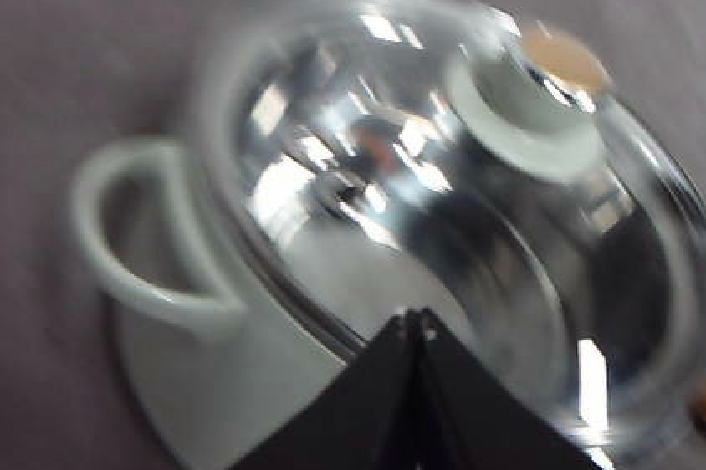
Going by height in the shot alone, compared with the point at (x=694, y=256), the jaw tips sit lower.
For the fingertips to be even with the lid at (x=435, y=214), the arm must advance 11.1 in.
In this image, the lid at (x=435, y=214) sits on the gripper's right.
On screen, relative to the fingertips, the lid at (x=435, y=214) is higher.
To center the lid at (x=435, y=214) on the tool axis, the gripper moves 0.5 in to the right and 3.8 in down.
